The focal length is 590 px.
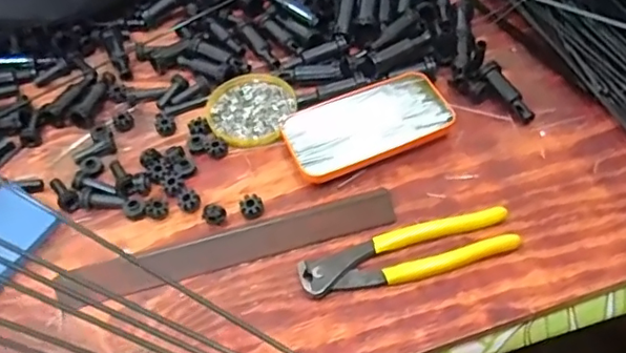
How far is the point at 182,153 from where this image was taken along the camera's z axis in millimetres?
528

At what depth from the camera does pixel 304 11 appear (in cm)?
62.2

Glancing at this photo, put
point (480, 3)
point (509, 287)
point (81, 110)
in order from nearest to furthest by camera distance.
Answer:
point (509, 287) < point (81, 110) < point (480, 3)

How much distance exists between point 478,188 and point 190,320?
252mm

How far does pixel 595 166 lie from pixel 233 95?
33.2cm

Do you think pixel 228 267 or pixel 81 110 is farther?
pixel 81 110

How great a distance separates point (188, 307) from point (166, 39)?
33.0 cm

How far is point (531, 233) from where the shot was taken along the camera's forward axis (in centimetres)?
45.9

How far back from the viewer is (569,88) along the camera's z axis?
55.1cm

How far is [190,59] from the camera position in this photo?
611mm

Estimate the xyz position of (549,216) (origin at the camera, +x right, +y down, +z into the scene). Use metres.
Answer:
(0.188, 0.032, 0.468)

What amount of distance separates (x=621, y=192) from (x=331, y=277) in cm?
24.9

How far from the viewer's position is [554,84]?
56.6 cm

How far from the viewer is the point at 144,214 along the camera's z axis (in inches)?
19.43

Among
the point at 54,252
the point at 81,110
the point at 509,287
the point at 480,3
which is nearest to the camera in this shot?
the point at 509,287

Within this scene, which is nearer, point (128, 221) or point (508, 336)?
point (508, 336)

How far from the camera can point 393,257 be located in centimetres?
45.8

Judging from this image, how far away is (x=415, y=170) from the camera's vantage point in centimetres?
50.7

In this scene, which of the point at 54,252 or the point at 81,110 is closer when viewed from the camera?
the point at 54,252

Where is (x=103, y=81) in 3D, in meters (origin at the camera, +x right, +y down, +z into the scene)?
(-0.213, -0.097, 0.601)

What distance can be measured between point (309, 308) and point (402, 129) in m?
0.18

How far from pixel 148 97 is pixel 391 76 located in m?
0.24

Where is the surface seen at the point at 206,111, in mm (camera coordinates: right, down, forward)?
(-102, -62, 565)
